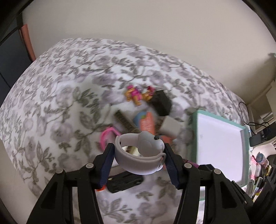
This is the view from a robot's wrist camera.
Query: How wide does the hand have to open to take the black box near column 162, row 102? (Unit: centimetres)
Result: The black box near column 162, row 102: about 6.0 centimetres.
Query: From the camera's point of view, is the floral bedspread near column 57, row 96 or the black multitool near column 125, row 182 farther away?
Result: The floral bedspread is further away.
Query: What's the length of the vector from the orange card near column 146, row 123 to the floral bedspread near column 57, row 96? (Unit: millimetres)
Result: Roughly 271 millimetres in a straight line.
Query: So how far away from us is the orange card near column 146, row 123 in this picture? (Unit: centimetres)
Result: It's roughly 22.3 centimetres from the lens.
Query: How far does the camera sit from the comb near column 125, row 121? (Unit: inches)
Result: Somewhere near 8.5 inches.
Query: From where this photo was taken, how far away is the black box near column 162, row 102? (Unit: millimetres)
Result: I'd estimate 223 millimetres.
